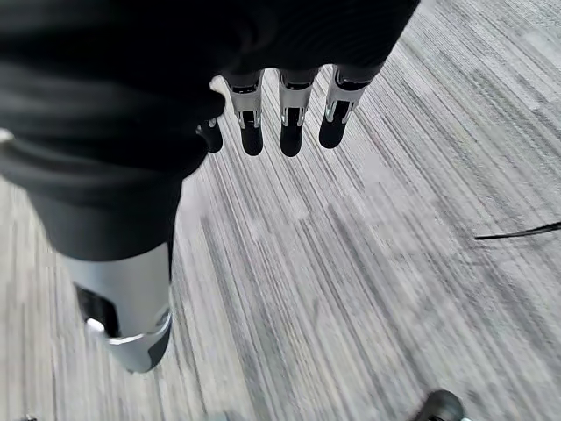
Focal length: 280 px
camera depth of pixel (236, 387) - 51.8 cm
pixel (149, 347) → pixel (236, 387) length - 51.6 cm
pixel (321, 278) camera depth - 52.3 cm
